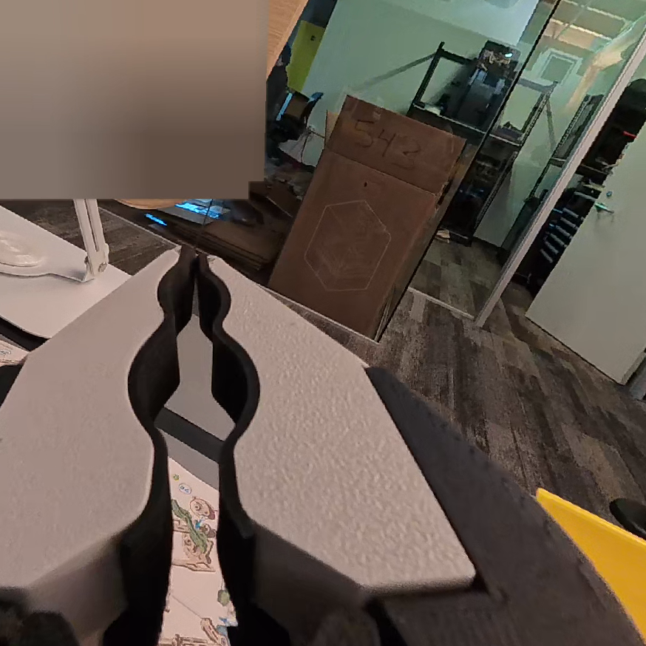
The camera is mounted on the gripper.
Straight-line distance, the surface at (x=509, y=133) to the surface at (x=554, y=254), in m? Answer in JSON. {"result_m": 0.94}
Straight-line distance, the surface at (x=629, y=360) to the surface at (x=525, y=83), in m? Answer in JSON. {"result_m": 1.92}
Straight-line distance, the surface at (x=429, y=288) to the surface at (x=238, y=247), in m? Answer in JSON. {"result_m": 1.76}
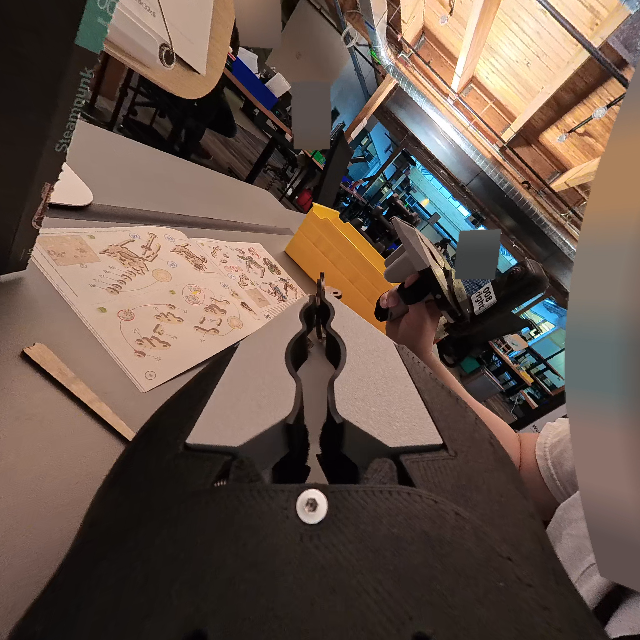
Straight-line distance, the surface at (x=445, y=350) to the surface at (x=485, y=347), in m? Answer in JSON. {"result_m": 2.59}
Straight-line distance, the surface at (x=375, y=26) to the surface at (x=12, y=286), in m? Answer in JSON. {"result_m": 6.15}
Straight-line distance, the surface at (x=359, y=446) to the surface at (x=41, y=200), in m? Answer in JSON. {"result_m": 0.19}
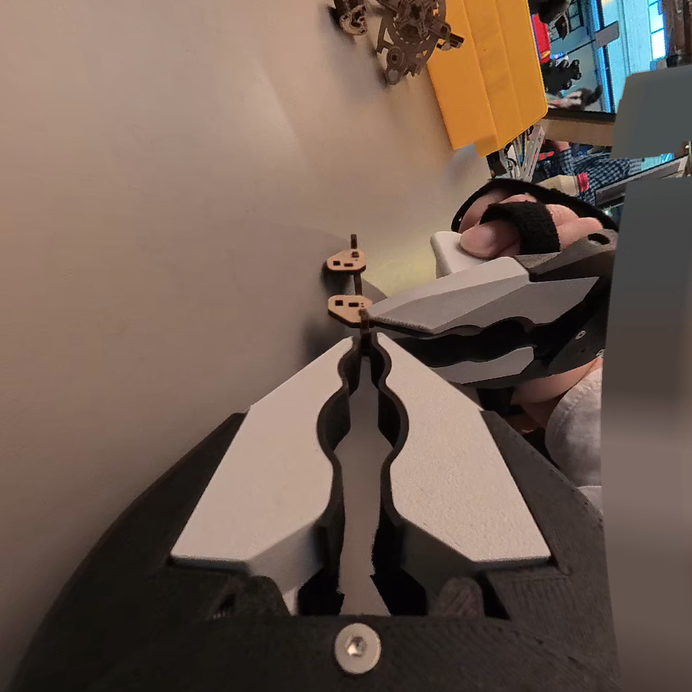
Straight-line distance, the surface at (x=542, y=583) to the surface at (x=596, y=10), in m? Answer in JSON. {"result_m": 7.10}
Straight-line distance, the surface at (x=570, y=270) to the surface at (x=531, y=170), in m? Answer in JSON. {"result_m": 1.41}
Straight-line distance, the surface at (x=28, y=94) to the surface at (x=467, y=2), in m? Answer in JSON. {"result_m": 0.44}
